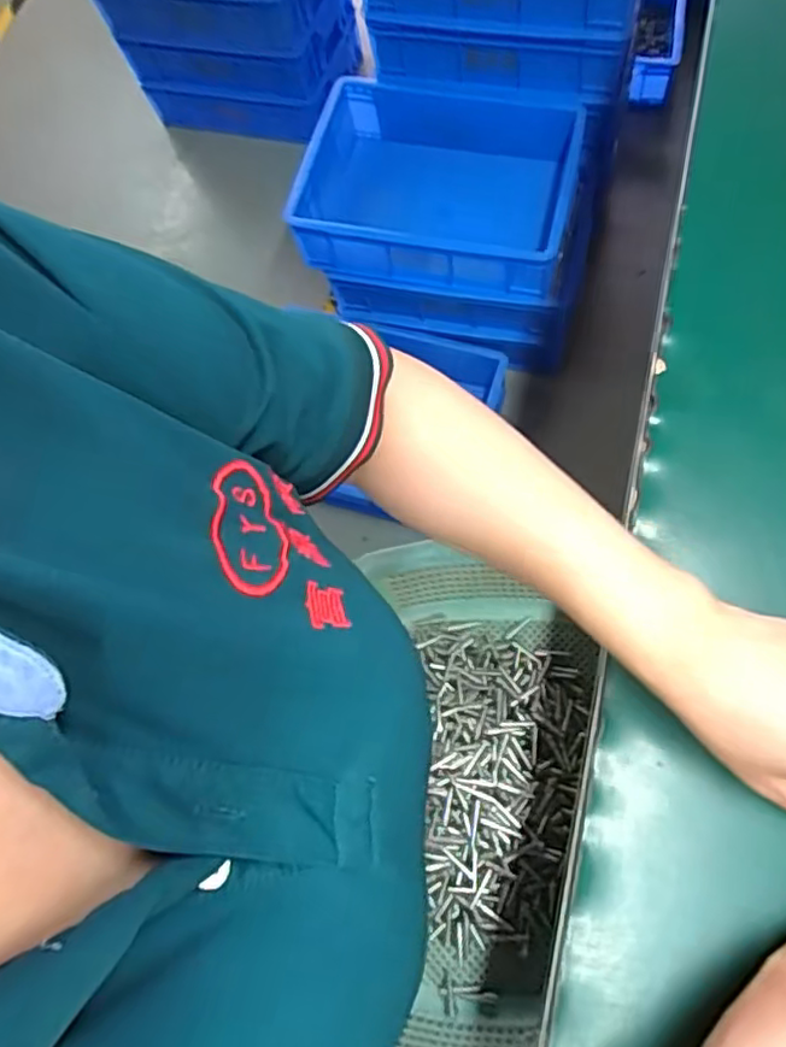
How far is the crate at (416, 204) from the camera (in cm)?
113.1
